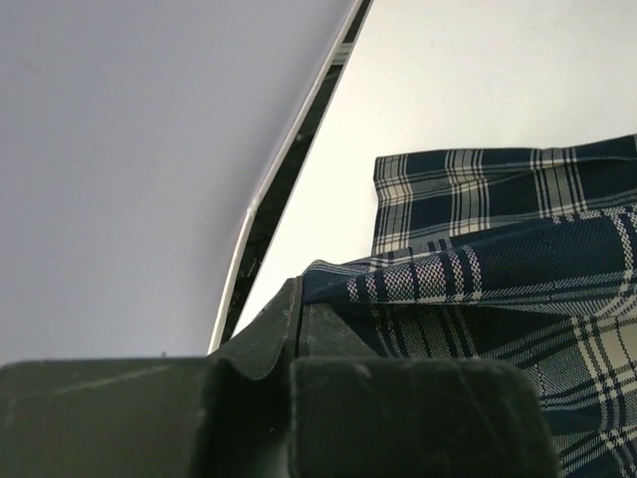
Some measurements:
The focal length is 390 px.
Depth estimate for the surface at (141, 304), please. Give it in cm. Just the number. 48.2
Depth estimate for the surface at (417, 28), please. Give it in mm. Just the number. 554
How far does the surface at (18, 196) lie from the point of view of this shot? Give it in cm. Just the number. 35.6
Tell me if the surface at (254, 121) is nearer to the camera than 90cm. Yes
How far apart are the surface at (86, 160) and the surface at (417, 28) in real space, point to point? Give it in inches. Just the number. 18.6
